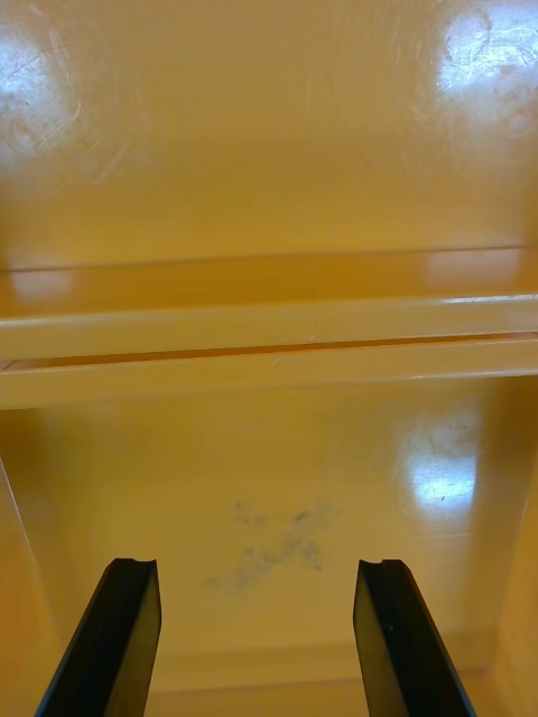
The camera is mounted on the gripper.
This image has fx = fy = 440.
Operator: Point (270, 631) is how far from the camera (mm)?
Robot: 295
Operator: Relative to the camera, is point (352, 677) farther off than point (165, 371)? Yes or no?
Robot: Yes
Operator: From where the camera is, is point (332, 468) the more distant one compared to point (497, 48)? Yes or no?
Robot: Yes
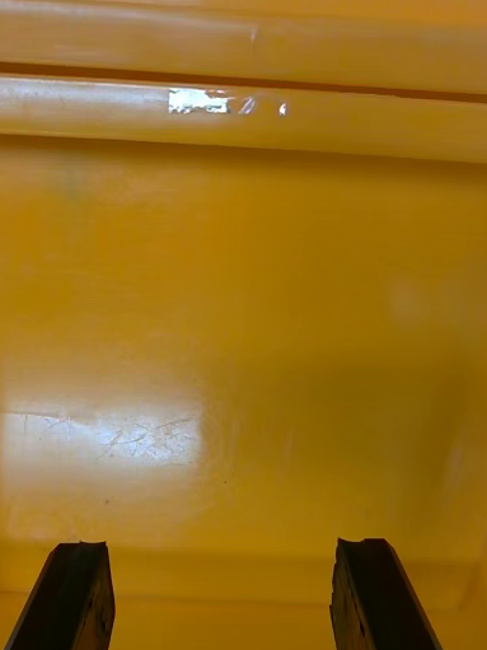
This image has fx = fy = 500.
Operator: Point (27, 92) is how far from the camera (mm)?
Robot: 128
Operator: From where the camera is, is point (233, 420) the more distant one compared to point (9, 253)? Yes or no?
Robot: Yes
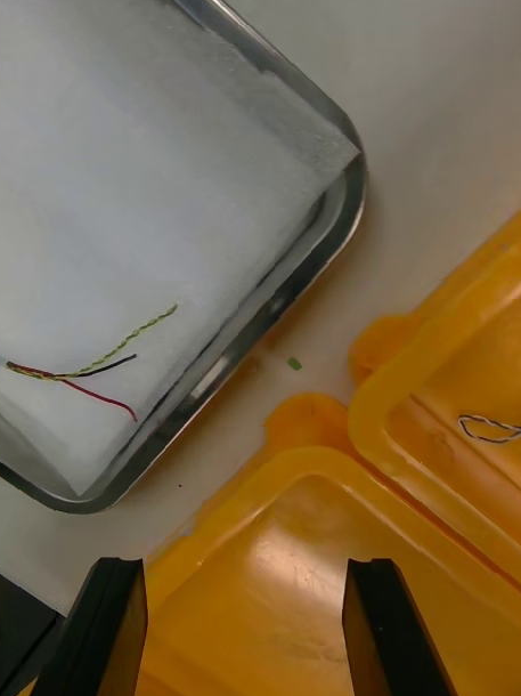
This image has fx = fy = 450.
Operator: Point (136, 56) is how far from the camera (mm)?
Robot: 193
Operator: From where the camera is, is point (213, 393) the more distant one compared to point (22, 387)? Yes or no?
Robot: No
